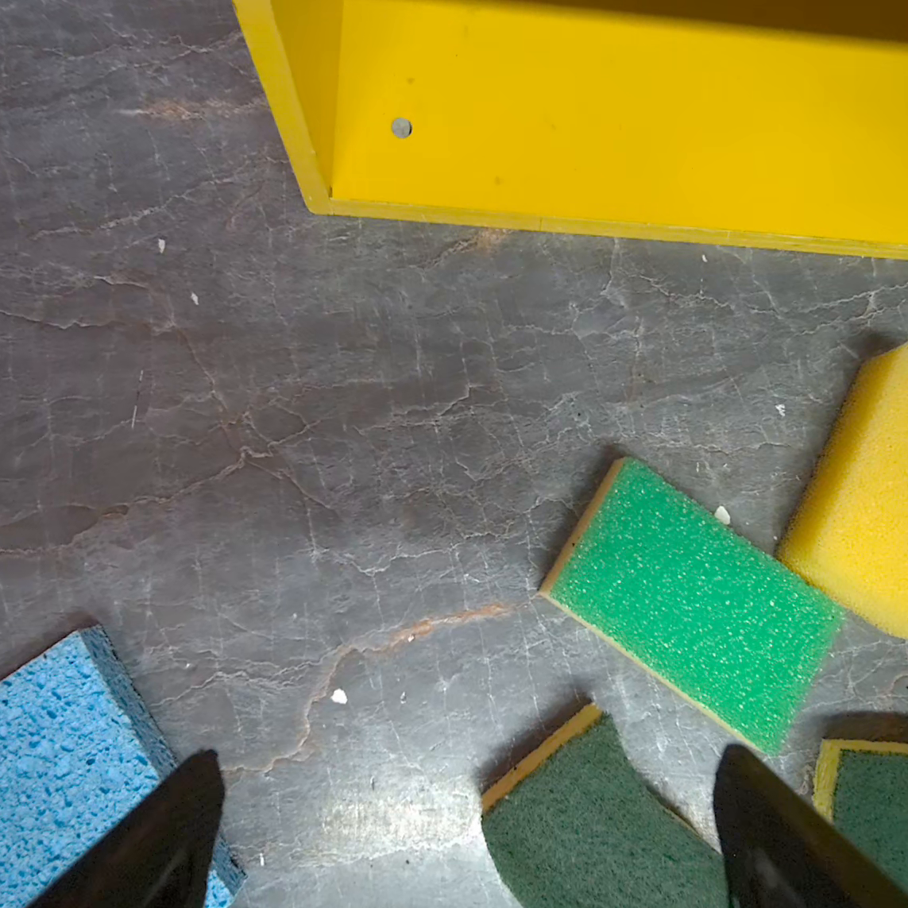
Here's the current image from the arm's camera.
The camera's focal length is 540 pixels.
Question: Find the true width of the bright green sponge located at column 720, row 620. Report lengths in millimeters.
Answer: 67 millimeters

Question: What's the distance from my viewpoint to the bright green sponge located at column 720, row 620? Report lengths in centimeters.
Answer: 22.8 centimeters

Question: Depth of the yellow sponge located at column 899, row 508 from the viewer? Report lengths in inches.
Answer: 9.2 inches

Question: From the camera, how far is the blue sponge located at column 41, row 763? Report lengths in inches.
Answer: 8.2 inches

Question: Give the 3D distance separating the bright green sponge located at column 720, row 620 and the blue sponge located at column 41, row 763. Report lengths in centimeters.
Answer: 27.8 centimeters

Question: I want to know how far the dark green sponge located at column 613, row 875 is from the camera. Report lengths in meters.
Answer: 0.211 meters

